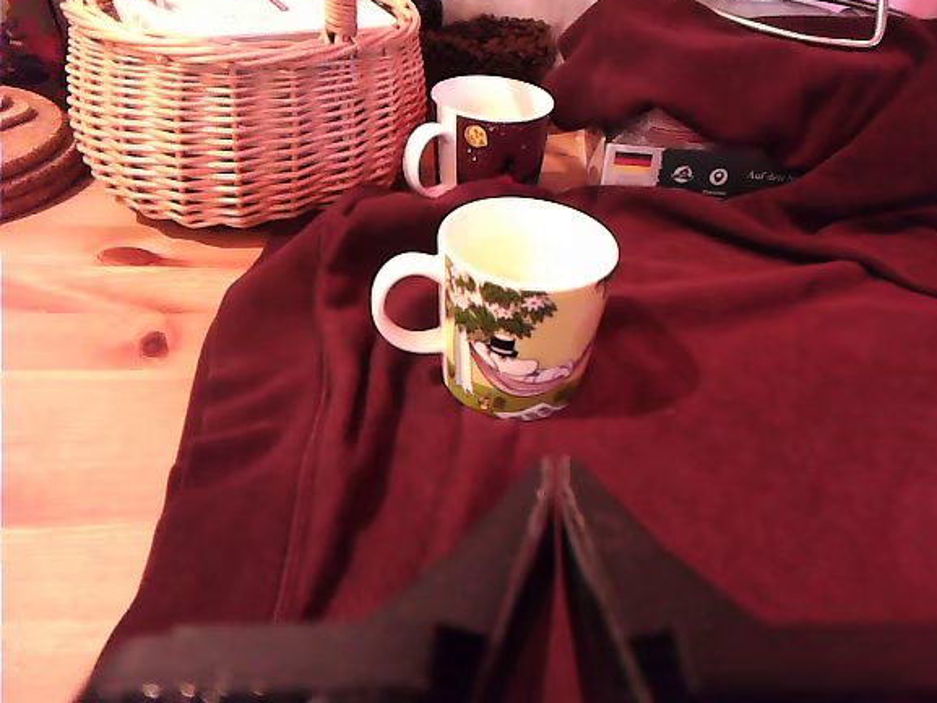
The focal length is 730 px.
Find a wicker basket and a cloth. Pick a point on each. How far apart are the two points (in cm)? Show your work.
Wicker basket: at (239, 133), depth ~ 41.5 cm
Cloth: at (803, 401), depth ~ 37.5 cm
Gap across the image ~ 33.6 cm
Depth gap = 41.5 - 37.5 = 4.0 cm
Total distance = sqrt(gap across the image**2 + depth gap**2) = sqrt(33.6**2 + 4.0**2) = 33.8 cm
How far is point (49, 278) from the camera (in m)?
0.405
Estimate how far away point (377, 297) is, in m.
0.329
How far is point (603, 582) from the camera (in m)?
0.085
